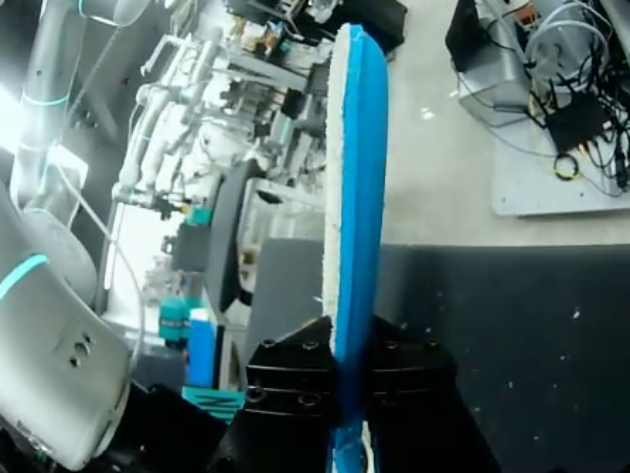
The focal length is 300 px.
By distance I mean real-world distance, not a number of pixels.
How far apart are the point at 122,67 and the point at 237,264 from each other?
4.409 m

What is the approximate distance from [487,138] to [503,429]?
1.138m

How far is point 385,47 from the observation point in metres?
1.776

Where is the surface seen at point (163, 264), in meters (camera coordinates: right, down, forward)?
(-2.217, 0.439, 3.972)

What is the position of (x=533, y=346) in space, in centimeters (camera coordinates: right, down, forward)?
(13.6, 7.5, 14.5)

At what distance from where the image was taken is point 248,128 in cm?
358.8

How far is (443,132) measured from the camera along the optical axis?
1.227 meters

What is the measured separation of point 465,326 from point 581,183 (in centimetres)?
74.5

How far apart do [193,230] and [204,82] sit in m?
1.118

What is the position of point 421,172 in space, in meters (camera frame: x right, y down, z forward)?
(0.500, -0.301, 1.329)

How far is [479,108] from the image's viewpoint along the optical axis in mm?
785

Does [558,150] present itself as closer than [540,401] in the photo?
No

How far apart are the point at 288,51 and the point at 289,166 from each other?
4.090ft

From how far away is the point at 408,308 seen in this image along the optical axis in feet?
0.851

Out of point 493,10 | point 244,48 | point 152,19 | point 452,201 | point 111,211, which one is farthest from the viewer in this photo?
point 111,211

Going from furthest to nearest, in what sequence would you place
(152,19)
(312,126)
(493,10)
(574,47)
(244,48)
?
(152,19) > (312,126) > (244,48) > (574,47) > (493,10)

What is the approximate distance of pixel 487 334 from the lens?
18.0 centimetres

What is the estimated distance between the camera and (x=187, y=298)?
6.741 ft

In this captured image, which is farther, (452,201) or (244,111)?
(244,111)

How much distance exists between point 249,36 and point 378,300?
2495mm

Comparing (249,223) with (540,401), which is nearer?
(540,401)

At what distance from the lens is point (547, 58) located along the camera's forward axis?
0.529 m

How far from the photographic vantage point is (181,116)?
179.6 cm
